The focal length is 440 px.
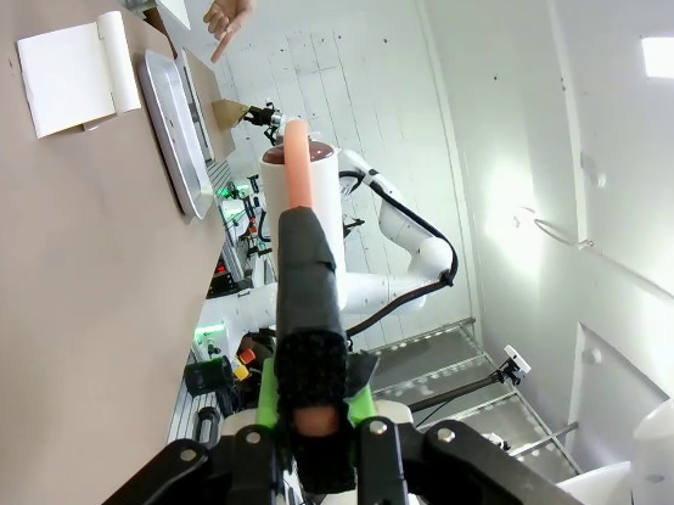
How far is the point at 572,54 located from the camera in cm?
209.4

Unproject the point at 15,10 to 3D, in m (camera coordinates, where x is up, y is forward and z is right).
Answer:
(0.243, 0.301, -0.313)

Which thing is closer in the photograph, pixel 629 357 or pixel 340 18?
pixel 629 357

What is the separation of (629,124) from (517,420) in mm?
2537

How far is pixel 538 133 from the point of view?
2721 mm

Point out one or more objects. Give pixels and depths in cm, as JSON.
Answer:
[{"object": "tabletop", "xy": [76, 321], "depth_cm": 33.9}]

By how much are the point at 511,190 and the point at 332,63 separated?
202.2 centimetres

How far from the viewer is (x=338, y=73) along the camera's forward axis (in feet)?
13.008

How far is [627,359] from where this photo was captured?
220.7cm

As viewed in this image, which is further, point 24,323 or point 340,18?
point 340,18

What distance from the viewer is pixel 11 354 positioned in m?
0.236

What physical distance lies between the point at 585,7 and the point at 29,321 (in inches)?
101.98

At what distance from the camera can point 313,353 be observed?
0.111 m

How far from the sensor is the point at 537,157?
2.836 meters

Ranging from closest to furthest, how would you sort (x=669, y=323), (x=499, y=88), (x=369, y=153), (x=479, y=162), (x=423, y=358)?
(x=669, y=323), (x=499, y=88), (x=479, y=162), (x=369, y=153), (x=423, y=358)

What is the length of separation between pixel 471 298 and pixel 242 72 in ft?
11.142

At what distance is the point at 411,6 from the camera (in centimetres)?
386.6

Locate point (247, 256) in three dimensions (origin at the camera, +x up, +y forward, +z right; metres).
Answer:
(-0.021, 2.717, -0.561)
